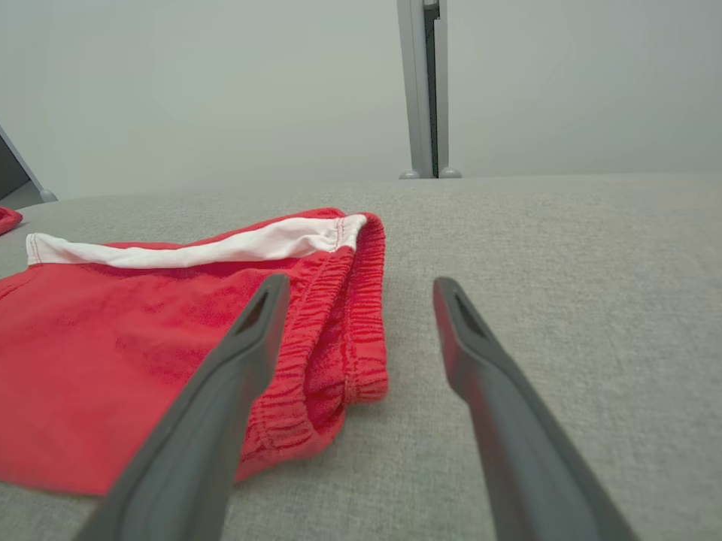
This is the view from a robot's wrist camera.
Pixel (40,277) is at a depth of 29.1 cm.
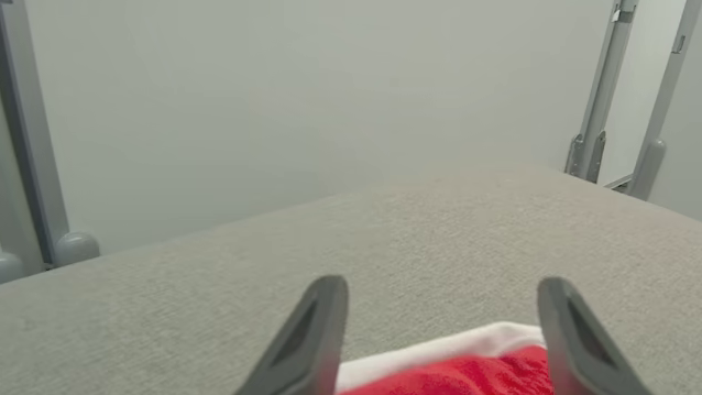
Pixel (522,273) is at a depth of 33.1 cm.
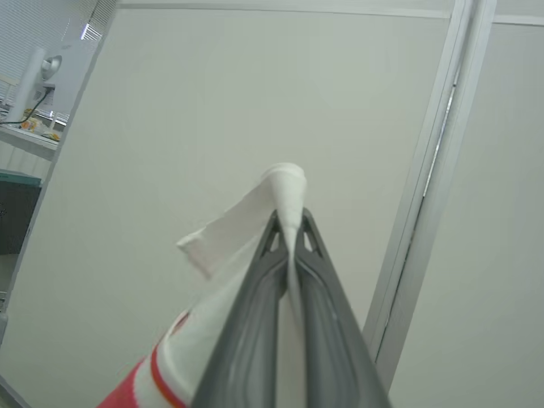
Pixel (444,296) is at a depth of 45.8 cm.
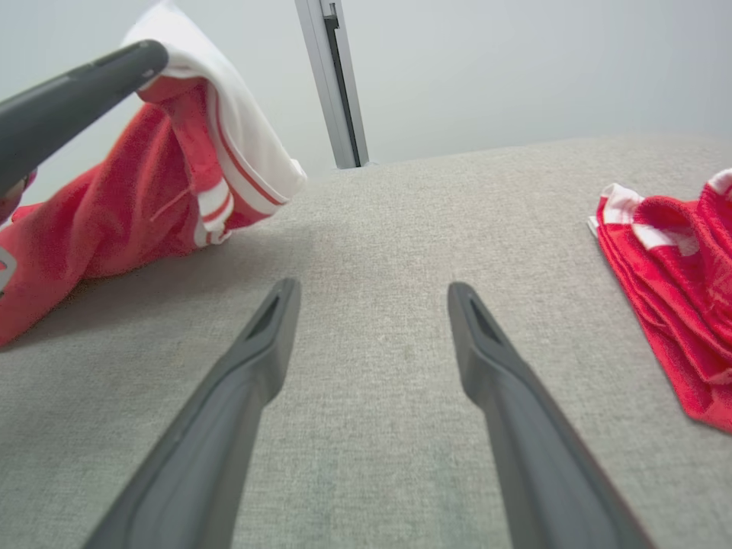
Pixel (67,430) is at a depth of 19.4 cm.
